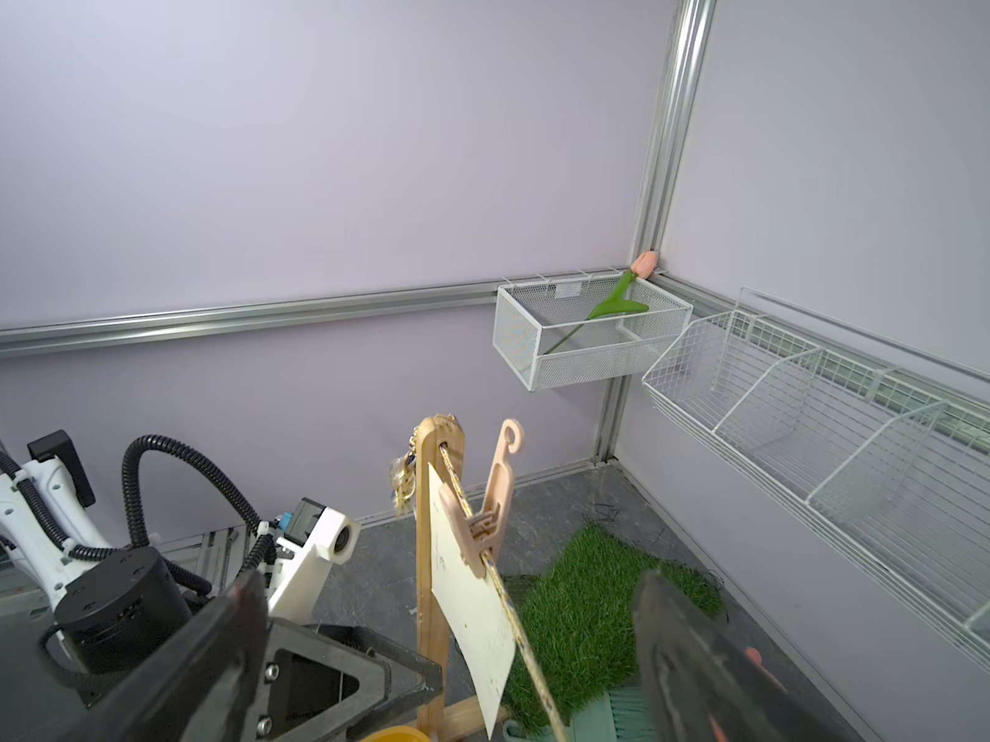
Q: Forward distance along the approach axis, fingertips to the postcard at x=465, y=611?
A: 10.9cm
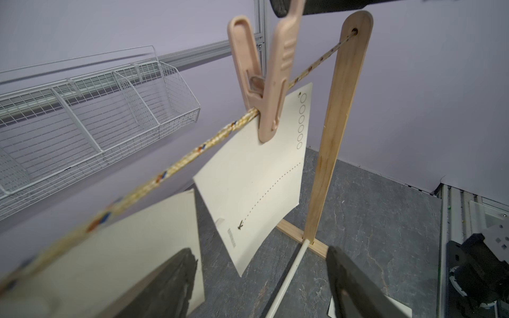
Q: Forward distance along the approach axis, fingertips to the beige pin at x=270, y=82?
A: 2.8cm
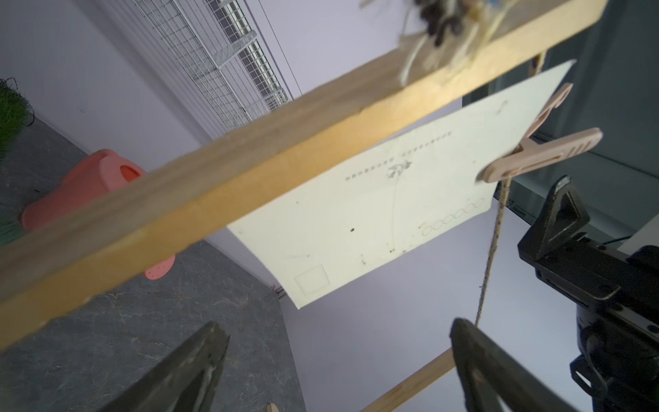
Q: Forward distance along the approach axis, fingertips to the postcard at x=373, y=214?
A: 3.9cm
